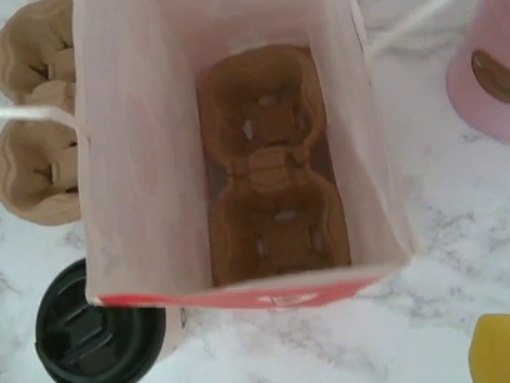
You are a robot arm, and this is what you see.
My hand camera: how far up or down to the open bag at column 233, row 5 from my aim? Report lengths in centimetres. up: 1.5 cm
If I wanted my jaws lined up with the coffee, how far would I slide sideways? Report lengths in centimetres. left: 8.4 cm
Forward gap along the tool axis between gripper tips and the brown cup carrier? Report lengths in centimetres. roughly 28.1 cm
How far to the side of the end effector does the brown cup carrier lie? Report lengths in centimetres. right: 3.2 cm
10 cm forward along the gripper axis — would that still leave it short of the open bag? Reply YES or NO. YES
